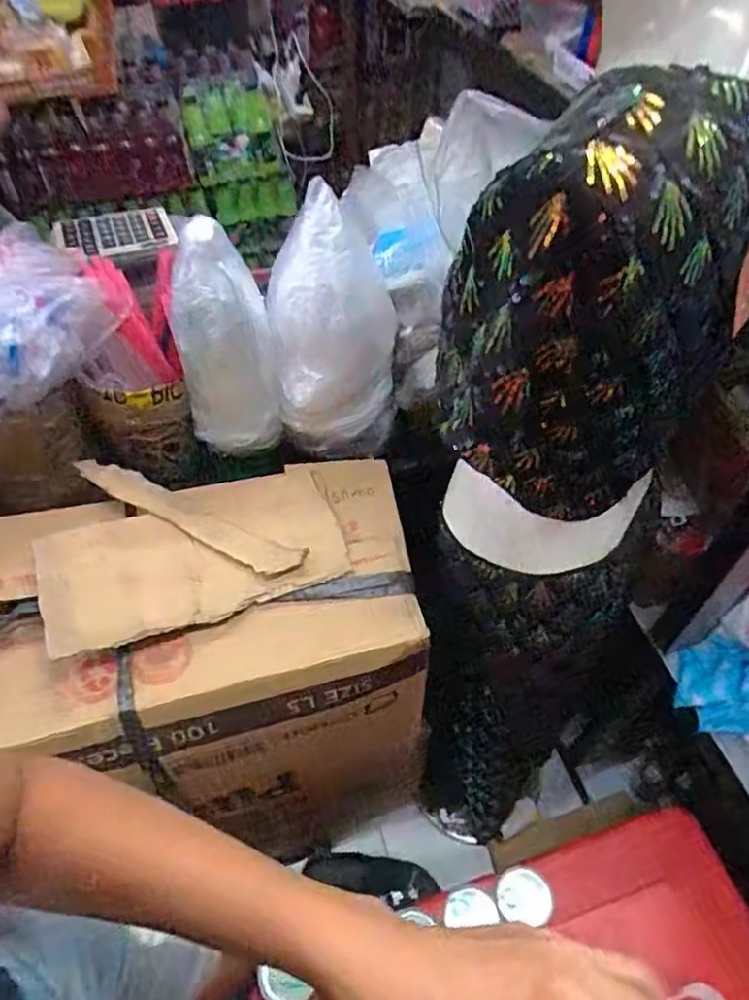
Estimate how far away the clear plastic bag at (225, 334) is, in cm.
68.7
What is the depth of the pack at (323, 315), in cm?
68.5
